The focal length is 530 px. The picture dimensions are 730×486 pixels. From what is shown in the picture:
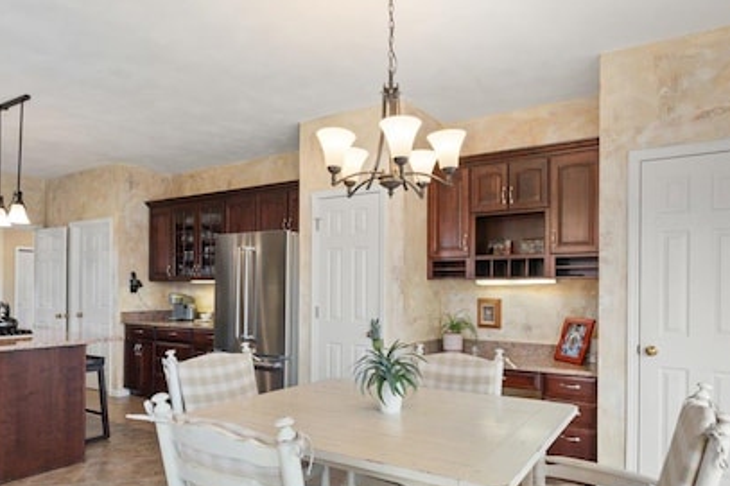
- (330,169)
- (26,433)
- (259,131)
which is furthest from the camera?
(259,131)

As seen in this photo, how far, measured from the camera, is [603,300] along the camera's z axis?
10.2 feet

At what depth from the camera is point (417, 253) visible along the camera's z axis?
4195 mm

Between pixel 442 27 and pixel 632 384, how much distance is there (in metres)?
2.31

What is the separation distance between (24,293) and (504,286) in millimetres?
7873

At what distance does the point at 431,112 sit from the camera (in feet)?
14.1

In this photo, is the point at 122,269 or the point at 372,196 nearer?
the point at 372,196

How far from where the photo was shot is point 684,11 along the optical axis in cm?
278

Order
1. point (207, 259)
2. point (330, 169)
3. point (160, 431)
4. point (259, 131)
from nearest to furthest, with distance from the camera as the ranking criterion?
point (160, 431) < point (330, 169) < point (259, 131) < point (207, 259)

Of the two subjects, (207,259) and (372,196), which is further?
(207,259)

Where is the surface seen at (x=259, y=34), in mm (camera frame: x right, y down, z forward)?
(-592, -1160, 3115)

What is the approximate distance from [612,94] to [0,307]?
15.8 feet

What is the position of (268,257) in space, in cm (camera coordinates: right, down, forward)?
(-86, 14, 472)

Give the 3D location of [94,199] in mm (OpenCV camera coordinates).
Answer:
(-3210, -485, 6454)

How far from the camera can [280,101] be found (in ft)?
13.6

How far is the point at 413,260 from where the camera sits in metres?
4.14

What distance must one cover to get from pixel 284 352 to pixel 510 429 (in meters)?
2.91

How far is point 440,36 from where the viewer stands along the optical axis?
10.2 feet

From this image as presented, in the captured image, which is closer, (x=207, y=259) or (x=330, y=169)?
(x=330, y=169)

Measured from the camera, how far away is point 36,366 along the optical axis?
364cm

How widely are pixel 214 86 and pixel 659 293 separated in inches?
127

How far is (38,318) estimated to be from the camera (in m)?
6.94

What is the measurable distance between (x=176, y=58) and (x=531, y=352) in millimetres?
3233
